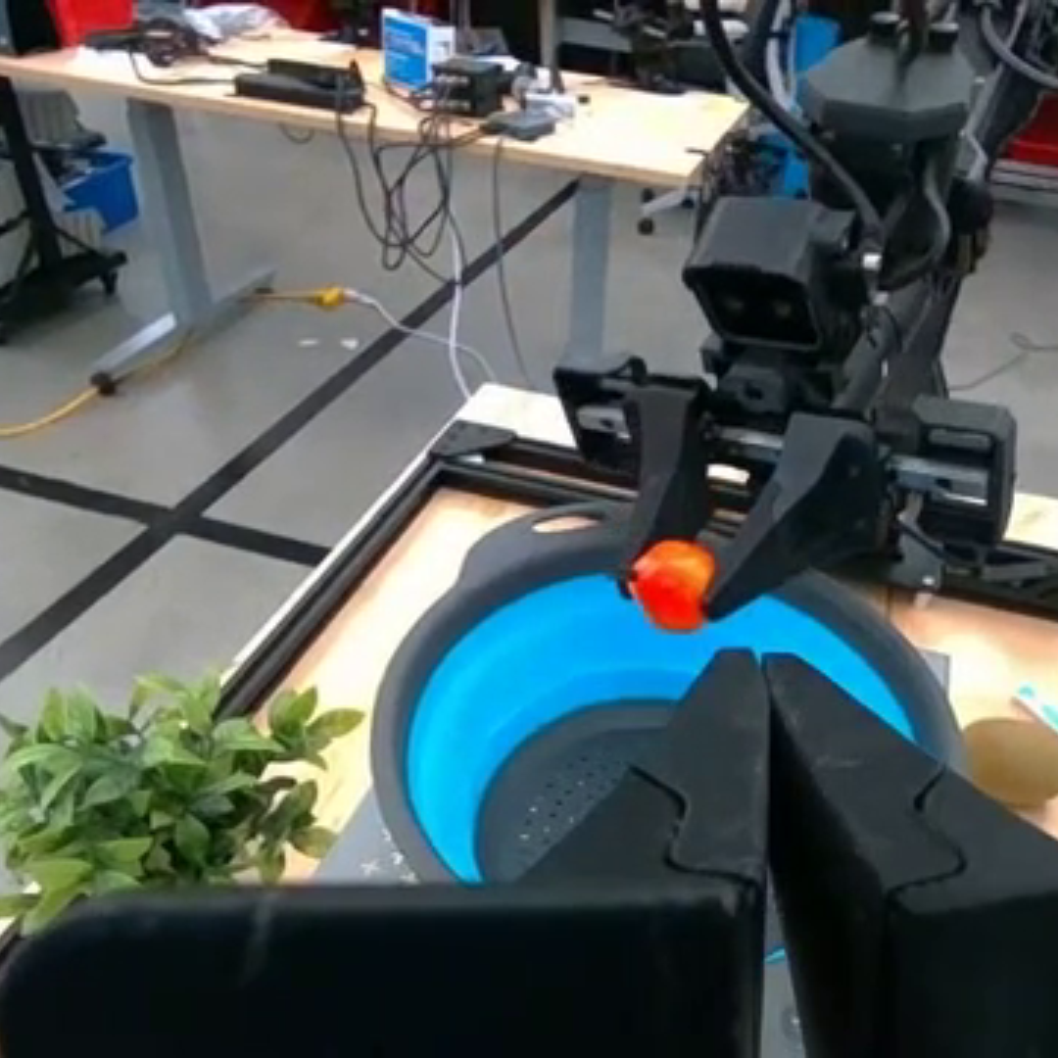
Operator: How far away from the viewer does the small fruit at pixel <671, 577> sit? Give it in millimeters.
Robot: about 314 mm
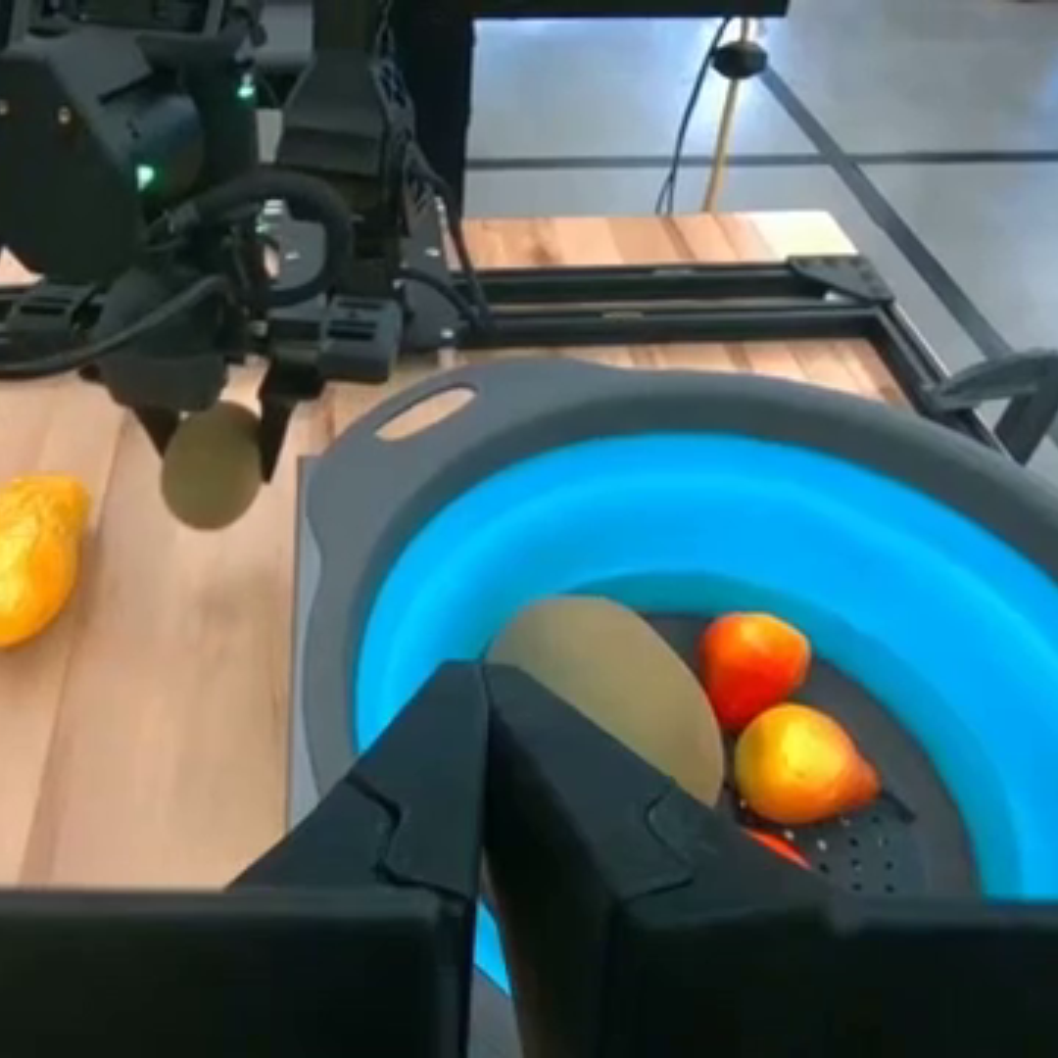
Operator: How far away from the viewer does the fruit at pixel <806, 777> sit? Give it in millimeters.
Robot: about 254 mm
